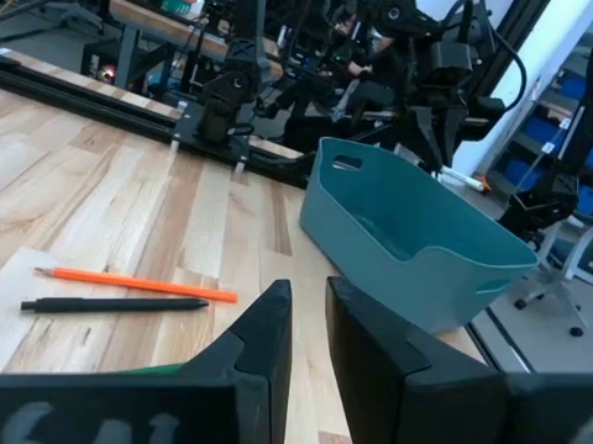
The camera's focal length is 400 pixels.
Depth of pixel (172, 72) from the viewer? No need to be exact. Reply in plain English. I'd estimate 10 feet.
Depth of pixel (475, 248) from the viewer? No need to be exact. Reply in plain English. I'd estimate 2 feet.
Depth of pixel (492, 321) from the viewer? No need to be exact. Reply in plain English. I'd estimate 8 feet.
